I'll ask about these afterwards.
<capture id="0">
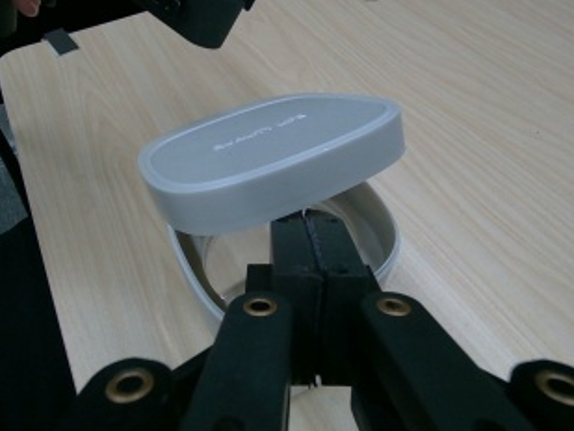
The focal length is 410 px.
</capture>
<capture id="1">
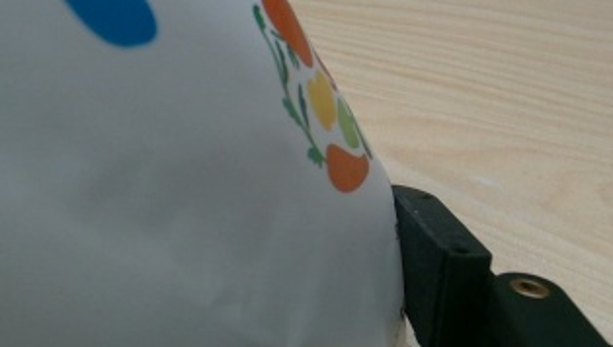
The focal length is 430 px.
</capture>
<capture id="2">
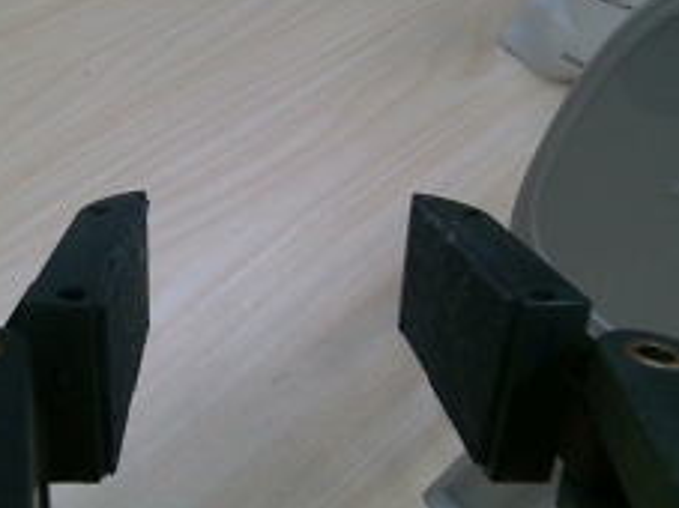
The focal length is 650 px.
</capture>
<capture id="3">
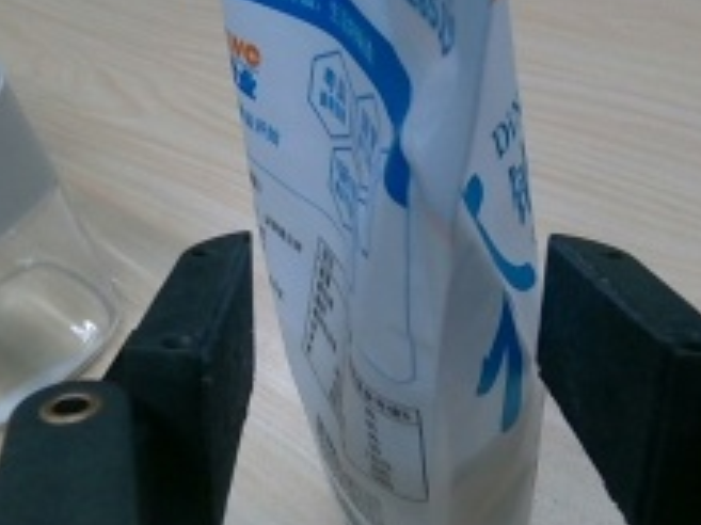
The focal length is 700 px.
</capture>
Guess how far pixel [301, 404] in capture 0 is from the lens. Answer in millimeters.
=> Around 201mm
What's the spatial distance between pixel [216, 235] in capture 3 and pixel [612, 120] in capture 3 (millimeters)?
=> Around 184mm
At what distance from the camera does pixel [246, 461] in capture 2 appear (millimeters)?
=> Around 213mm
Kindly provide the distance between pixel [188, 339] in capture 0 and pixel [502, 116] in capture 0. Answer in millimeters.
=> Around 292mm
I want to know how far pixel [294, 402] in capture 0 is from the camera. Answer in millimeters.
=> Around 201mm
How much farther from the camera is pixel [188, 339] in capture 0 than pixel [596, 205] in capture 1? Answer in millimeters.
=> 68mm
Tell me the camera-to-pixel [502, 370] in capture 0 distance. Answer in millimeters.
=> Around 214mm
